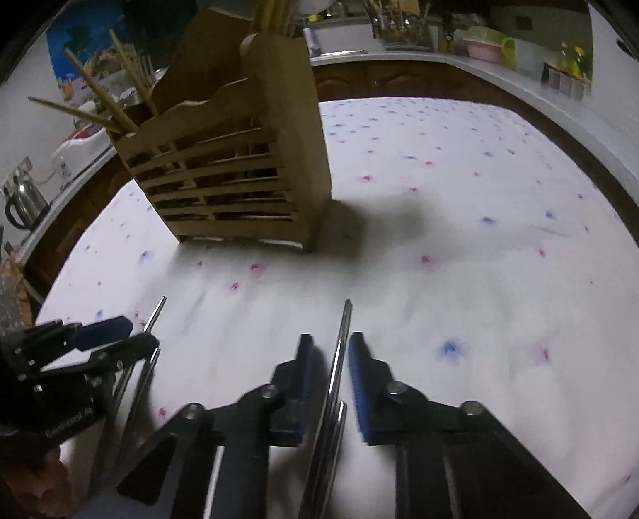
In terms of depth, which comes first from the camera: point (x=321, y=237) or point (x=337, y=179)?
Answer: Point (x=321, y=237).
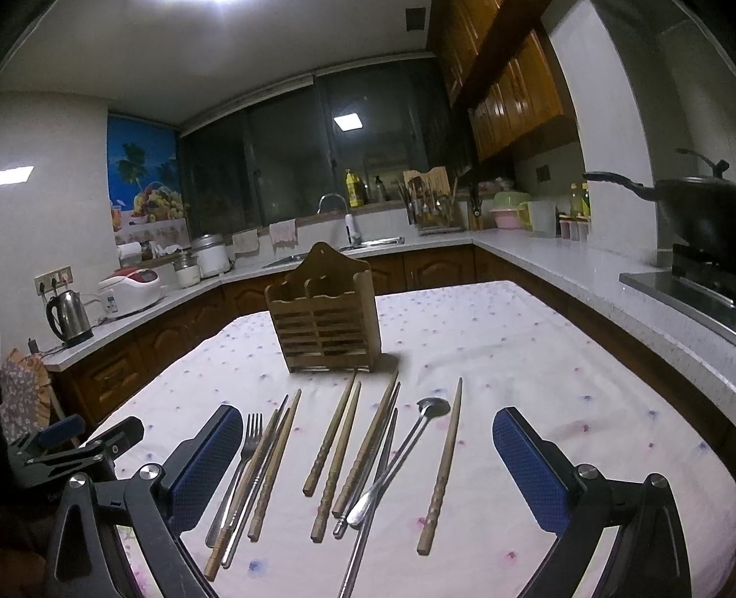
In terms of depth, which comes first from the camera: point (x=482, y=95) or point (x=147, y=393)?
Answer: Point (x=147, y=393).
